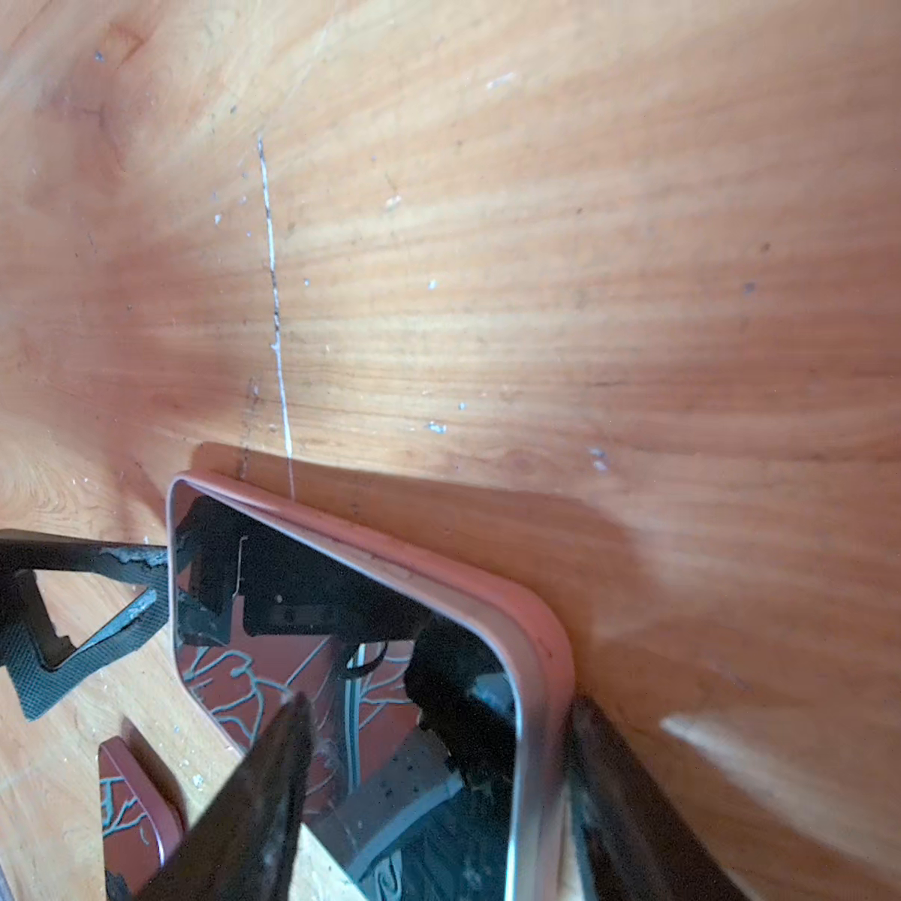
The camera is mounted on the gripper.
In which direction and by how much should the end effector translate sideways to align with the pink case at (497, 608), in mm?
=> 12 mm right
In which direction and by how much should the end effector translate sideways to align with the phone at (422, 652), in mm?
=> 2 mm left
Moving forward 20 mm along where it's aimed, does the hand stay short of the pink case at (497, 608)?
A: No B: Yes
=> A
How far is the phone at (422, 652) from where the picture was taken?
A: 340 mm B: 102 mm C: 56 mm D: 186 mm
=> B
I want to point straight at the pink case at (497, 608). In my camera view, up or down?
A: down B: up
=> B
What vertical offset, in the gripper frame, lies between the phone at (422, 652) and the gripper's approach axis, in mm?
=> 5 mm up
